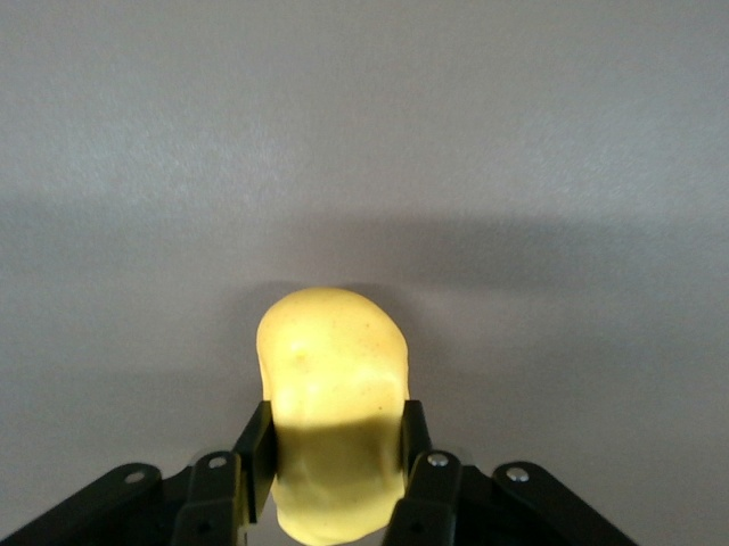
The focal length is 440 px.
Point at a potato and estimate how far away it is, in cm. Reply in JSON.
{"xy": [333, 352], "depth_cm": 14.5}
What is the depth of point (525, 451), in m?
0.185
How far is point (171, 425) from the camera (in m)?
0.177
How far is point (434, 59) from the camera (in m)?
0.162
